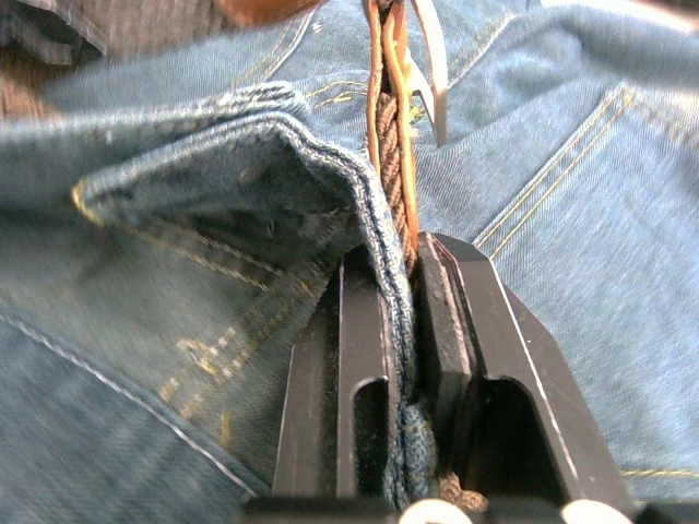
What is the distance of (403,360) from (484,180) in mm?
111

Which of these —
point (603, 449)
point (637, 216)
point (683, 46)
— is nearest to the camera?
point (603, 449)

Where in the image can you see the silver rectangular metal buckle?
[427, 66]

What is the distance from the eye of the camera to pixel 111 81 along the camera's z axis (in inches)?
7.31

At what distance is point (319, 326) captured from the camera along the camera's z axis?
65 millimetres

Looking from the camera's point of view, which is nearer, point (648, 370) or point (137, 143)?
point (137, 143)

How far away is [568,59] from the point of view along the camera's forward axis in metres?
0.222

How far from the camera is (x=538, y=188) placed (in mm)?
160

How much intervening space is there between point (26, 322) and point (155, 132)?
0.058m

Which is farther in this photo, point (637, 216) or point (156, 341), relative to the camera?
point (637, 216)

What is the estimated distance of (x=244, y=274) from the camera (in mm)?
110

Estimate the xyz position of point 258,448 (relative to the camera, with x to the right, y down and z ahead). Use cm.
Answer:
(-1.9, 3.9, 8.9)

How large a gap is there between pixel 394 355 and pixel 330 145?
0.035 m

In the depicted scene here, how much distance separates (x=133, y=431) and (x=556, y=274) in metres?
0.124

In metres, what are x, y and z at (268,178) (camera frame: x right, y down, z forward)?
(-0.016, -0.016, 0.085)

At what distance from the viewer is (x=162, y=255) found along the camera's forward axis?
0.109 m

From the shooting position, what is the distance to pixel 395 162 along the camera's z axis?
7.7cm

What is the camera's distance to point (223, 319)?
0.103 meters
